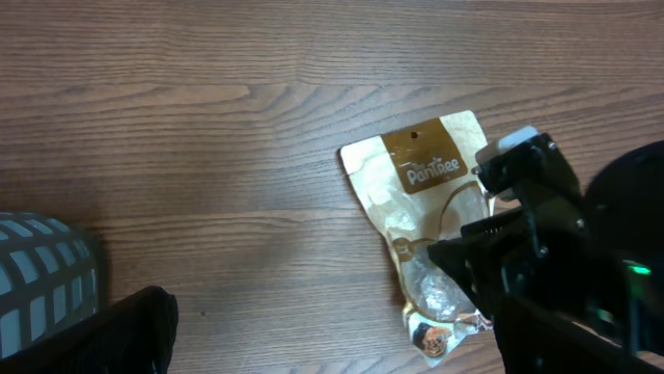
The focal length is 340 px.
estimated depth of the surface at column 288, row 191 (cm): 33.5
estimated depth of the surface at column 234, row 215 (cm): 32.8
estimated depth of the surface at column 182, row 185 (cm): 32.0
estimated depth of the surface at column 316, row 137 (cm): 33.8
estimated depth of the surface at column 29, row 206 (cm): 30.0
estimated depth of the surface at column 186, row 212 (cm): 32.1
